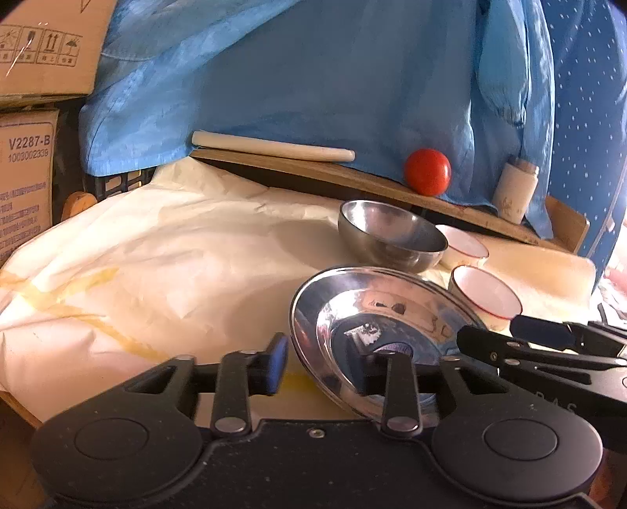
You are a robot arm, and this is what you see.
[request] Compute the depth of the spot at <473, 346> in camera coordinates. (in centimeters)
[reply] 16.9
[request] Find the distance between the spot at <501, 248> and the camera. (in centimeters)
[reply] 41.0
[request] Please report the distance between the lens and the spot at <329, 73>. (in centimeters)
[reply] 35.1
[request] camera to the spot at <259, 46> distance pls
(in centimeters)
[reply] 30.6
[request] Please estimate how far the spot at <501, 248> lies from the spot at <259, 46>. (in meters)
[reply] 0.472
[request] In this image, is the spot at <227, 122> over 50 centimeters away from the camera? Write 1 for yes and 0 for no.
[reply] 0
